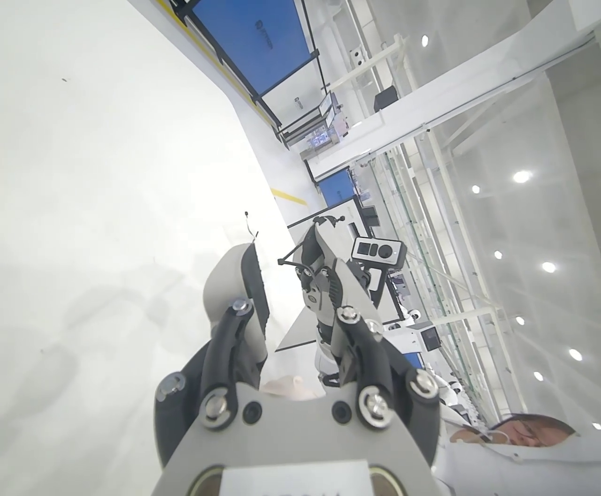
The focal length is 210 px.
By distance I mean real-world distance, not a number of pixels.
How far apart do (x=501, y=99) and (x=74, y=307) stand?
14.732 feet

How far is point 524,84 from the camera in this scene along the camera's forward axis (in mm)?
2321

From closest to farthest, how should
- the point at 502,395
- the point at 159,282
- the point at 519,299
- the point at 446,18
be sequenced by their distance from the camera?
the point at 159,282 < the point at 446,18 < the point at 519,299 < the point at 502,395

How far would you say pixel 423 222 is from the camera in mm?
4048

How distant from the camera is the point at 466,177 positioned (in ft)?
11.66

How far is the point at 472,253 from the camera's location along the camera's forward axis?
3.79m

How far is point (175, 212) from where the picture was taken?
0.25 metres

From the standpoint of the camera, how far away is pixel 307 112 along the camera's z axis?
2454 millimetres

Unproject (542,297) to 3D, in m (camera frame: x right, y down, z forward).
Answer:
(3.685, 0.639, 3.134)

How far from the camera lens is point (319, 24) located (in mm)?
3588

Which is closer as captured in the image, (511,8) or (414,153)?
(511,8)

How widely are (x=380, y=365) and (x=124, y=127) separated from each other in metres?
0.31

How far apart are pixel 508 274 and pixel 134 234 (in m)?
4.93

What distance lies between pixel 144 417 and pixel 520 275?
4.83 meters

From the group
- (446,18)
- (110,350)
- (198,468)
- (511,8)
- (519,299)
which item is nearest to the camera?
(198,468)

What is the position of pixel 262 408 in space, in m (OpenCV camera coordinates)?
(-0.010, 0.044, 0.060)

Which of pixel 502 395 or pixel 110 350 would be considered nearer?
pixel 110 350

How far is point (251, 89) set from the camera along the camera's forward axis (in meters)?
2.03

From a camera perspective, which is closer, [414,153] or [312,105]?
[312,105]

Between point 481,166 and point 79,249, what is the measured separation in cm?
461.5

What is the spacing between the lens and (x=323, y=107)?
2.42 metres

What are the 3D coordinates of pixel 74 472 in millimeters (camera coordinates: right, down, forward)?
(-127, 124, 119)

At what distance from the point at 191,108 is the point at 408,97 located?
333.0cm
